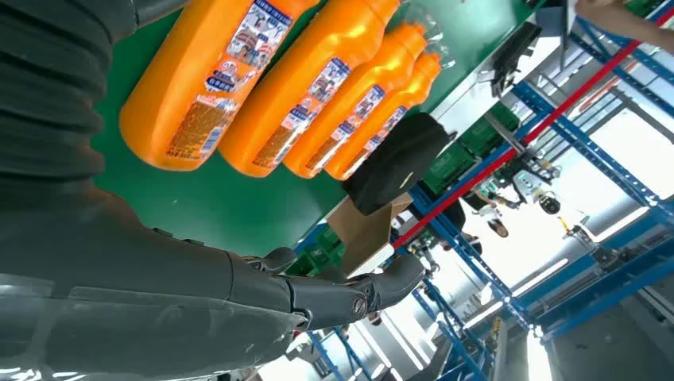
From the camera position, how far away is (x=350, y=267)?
0.920m

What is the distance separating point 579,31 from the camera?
2369mm

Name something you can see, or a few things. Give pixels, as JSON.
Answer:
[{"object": "bottles", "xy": [206, 87]}]

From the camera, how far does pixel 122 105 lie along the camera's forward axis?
0.324 m

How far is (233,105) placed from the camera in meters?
0.327
